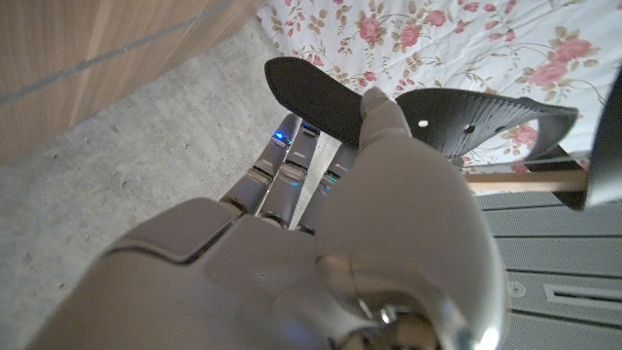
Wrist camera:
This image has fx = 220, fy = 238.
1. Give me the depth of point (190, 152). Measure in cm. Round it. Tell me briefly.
Maybe 54 centimeters.
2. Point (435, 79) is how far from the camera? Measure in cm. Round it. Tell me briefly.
About 62 centimeters.
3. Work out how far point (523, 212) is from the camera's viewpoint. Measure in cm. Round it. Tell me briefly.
The depth is 137 centimeters.
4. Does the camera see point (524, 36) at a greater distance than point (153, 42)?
Yes
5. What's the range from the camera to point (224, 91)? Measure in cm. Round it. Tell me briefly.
Close to 63 centimeters.
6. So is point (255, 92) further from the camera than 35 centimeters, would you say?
Yes
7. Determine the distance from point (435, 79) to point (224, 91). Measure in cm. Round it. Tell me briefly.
roughly 61 centimeters
